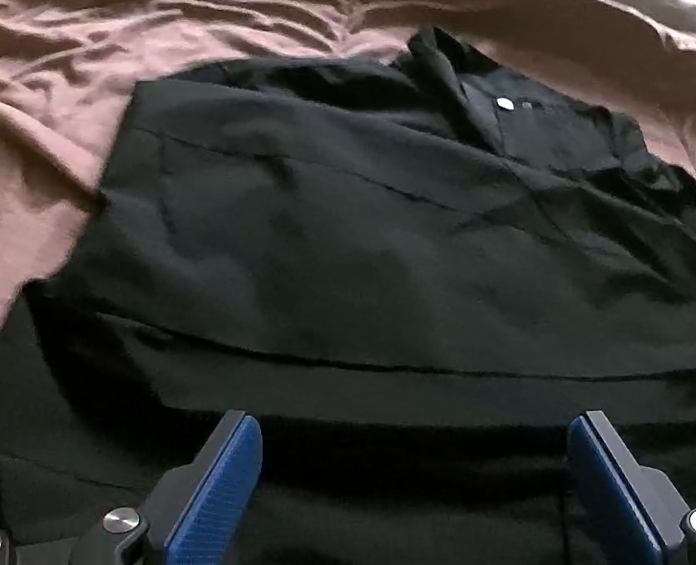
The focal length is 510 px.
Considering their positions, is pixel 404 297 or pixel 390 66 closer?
pixel 404 297

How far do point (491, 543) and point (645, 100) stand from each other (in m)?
0.542

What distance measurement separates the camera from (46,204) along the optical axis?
0.892 feet

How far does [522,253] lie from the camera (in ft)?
0.969

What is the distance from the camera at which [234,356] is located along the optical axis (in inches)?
8.68

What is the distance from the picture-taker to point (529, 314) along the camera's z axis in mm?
268

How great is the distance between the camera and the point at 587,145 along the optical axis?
1.266ft

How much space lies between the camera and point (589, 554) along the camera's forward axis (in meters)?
0.188

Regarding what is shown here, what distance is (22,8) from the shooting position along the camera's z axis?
399 millimetres

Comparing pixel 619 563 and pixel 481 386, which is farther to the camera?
pixel 481 386

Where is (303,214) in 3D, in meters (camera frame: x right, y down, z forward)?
(-0.025, -0.037, 0.275)

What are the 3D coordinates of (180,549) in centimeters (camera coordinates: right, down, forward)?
(-2.9, 4.3, 7.3)

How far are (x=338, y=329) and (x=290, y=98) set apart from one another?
0.596 feet

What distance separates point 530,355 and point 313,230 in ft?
0.432

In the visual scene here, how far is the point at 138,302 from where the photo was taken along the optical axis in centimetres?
22.0

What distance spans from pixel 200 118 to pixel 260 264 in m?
0.123

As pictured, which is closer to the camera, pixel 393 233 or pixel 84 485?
pixel 84 485
